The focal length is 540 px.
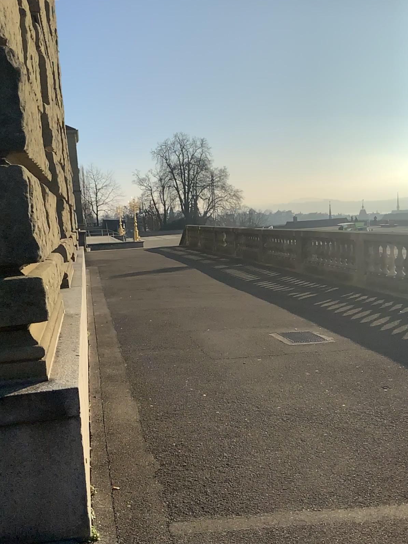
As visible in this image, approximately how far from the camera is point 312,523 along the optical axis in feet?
8.58

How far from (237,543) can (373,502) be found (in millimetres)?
808

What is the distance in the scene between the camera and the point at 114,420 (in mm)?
3948

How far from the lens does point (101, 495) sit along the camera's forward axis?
3035 mm

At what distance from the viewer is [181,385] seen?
4510 mm

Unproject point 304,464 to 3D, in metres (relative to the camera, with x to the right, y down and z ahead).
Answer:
(0.60, 1.15, 3.22)

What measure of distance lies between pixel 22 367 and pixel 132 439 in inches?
54.1

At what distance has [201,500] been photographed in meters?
2.83

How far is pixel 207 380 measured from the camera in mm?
4623

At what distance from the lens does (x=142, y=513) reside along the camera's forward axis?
2728 mm

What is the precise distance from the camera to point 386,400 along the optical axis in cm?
416

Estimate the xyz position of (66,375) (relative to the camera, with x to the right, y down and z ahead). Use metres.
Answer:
(-0.67, 0.51, 2.64)

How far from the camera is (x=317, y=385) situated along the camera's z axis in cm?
446

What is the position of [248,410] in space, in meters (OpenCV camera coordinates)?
(0.32, 1.03, 4.00)
